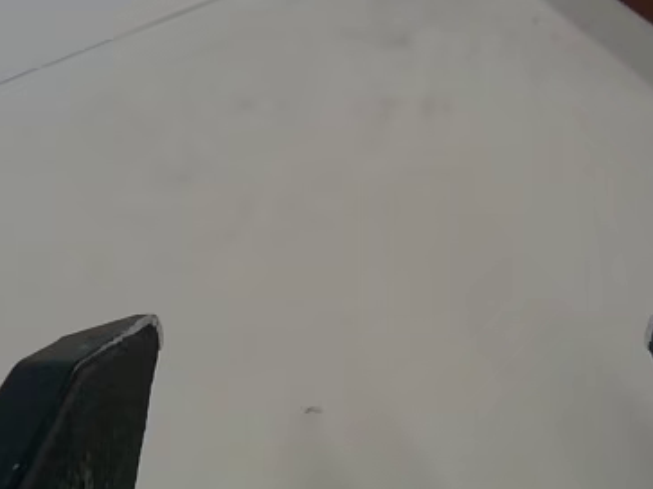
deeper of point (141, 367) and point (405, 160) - point (405, 160)
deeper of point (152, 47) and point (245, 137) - point (152, 47)
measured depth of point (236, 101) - 25.7 cm
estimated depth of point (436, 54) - 25.6 cm
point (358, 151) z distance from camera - 22.9 cm
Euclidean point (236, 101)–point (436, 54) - 7.3 cm
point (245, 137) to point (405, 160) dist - 5.7 cm
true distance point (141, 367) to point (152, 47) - 22.4 cm
